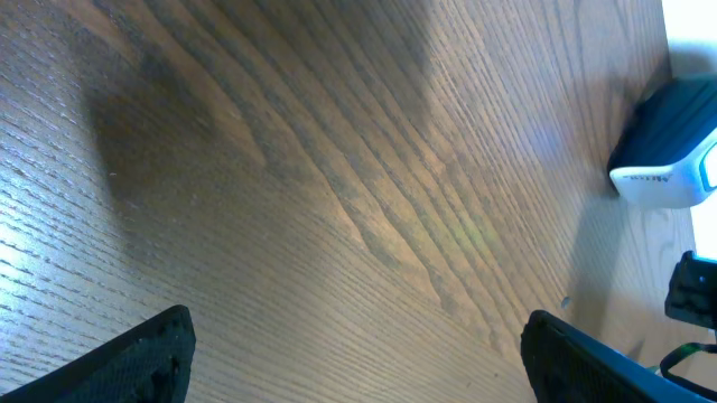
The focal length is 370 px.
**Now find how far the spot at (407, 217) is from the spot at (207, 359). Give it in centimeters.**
I get 12.6 cm.

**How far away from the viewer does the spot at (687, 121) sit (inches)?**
Estimated at 12.4 in.

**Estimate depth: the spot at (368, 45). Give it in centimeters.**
Somewhere near 17.4 cm.

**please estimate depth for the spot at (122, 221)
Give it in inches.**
5.3 in.

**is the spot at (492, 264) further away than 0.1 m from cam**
Yes

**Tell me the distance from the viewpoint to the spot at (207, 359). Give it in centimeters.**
Depth: 16.6 cm.

